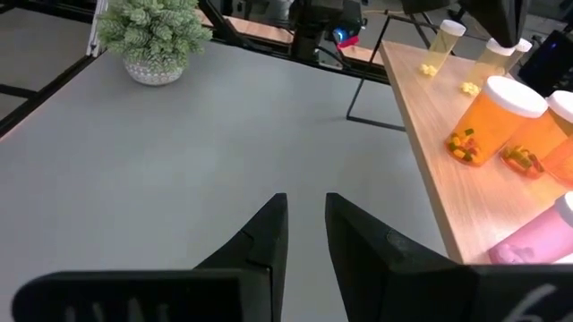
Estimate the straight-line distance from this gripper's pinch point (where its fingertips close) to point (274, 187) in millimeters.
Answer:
274

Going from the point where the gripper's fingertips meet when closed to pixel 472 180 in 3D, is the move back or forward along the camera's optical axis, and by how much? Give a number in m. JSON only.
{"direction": "forward", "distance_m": 0.131}

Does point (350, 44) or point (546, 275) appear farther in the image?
point (350, 44)

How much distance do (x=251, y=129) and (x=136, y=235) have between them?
22.1cm

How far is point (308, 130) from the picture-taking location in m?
0.476

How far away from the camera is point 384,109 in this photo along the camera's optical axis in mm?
560

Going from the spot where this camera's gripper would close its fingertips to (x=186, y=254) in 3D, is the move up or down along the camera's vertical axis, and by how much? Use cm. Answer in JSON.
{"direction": "down", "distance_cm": 8.0}

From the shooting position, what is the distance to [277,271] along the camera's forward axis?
0.069 meters

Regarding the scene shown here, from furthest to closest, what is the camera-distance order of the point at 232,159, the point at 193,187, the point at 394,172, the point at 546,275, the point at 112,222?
the point at 394,172, the point at 232,159, the point at 193,187, the point at 112,222, the point at 546,275

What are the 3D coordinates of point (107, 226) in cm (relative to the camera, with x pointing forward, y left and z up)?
(30.3, 18.6, -7.2)

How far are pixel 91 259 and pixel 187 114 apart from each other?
24.2 centimetres

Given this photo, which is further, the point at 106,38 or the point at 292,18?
the point at 292,18

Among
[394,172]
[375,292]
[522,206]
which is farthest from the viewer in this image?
[394,172]

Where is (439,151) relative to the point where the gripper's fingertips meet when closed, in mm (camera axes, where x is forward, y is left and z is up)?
(151, -129, 25)

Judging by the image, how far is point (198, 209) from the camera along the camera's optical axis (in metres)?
0.337

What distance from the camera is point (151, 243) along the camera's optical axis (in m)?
0.300

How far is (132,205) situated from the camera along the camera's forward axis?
0.326m

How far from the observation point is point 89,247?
0.937 ft

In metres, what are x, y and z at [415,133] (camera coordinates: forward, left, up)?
(0.275, -0.124, 0.024)

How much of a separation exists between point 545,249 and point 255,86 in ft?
1.512

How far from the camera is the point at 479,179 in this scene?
9.58 inches

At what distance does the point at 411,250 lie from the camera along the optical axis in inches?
2.58

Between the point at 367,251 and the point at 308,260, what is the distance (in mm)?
262

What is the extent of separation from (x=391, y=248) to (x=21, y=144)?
1.497 feet

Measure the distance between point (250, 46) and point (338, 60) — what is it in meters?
0.189

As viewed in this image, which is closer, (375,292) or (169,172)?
(375,292)

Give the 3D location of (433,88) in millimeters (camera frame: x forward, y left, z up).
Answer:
(345, -178, 84)
